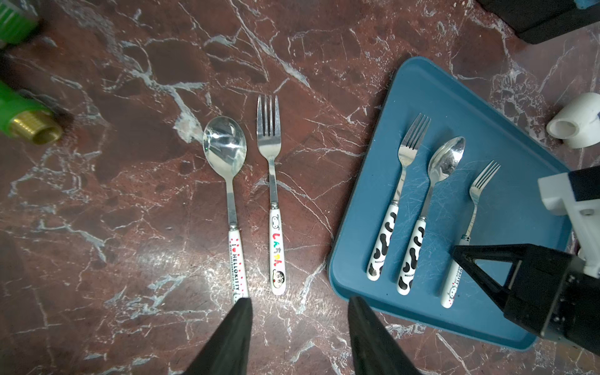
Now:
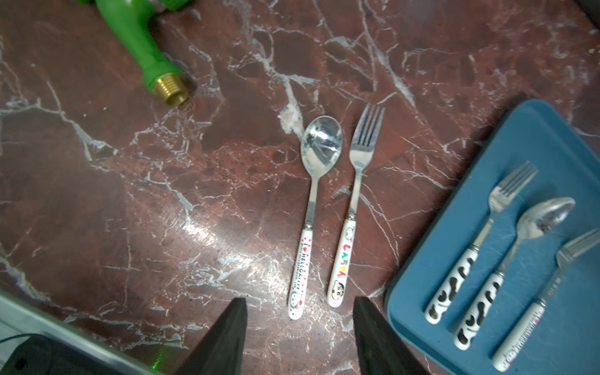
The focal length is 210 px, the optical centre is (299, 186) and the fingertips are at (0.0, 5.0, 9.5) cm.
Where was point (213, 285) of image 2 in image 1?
[150, 313]
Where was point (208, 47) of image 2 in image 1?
[75, 74]
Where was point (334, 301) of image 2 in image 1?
[278, 289]
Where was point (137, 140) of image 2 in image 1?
[17, 189]
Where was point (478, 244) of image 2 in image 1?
[397, 198]
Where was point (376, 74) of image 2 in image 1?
[265, 65]
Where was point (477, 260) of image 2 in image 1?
[399, 212]
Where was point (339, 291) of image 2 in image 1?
[279, 278]
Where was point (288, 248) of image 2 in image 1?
[221, 254]
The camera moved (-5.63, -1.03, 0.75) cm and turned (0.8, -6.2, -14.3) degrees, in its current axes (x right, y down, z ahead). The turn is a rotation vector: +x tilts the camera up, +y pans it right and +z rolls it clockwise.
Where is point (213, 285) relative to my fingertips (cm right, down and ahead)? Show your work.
Same point in image 1: (150, 313)
Lens distortion: small
With the camera's turn undone = (150, 313) rotated by (-0.8, 6.2, 14.3) degrees = (156, 272)
Shift in x = 156 − 213 = -57 px
Pixels from centre = 156 − 299 = -143 px
Depth = (focal length × move right − pixels from centre × move ahead) / shift = (210 × (-5.63) − (-143) × 0.75) / (-57) = (-1182.3 − (-107.25)) / (-57) = -1075.05 / (-57) = 18.9 cm
Right of the camera ≈ -7.7 cm
Down from the camera ≈ 8.3 cm
Offset = (right, down, depth) − fingertips = (-7.7, 8.3, 18.9) − (0.0, 5.0, 9.5) = (-7.7, 3.3, 9.4) cm
Would closing now pinch that exact spot? no
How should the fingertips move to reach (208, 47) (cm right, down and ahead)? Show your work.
Same point in image 1: (75, 74)
Lens distortion: small
With the camera's turn undone = (75, 74) rotated by (-0.8, 6.2, 14.3) degrees = (149, 44)
Shift in x = 149 − 208 = -59 px
Pixels from centre = 149 − 299 = -150 px
Depth = (focal length × move right − pixels from centre × move ahead) / shift = (210 × (-5.63) − (-150) × 0.75) / (-59) = (-1182.3 − (-112.5)) / (-59) = -1069.8 / (-59) = 18.1 cm
Right of the camera ≈ -7.8 cm
Down from the camera ≈ -11.3 cm
Offset = (right, down, depth) − fingertips = (-7.8, -11.3, 18.1) − (0.0, 5.0, 9.5) = (-7.8, -16.3, 8.6) cm
Would closing now pinch that exact spot? no
